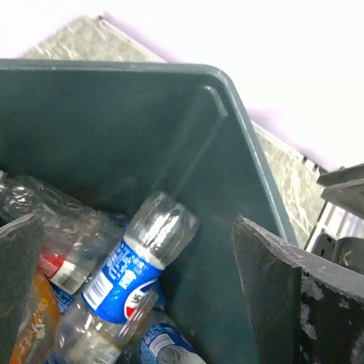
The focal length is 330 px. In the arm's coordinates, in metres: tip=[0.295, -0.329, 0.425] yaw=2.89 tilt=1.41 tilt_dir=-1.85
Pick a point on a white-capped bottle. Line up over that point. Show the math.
White-capped bottle: pixel (23, 199)
Going straight down, the gripper lands at: (99, 307)
Gap right in the picture: about -0.091 m
Gap up in the picture: about 0.095 m
Picture right, in the arm's axes = (cos(yaw), sin(yaw)) = (cos(2.89), sin(2.89)) = (-0.969, 0.249)
Picture up, in the arm's axes = (-sin(yaw), cos(yaw)) = (-0.249, -0.969)
Move = gap right * picture right + gap up * picture up = -0.091 * (-0.969, 0.249) + 0.095 * (-0.249, -0.969) = (0.065, -0.115) m
Goal = tip + move = (0.295, -0.329) + (0.065, -0.115) = (0.360, -0.444) m
Length of the move = sqrt(0.065^2 + (-0.115)^2) = 0.132 m
Lined up before moving (within 0.02 m)? 0.132 >= 0.02, so no
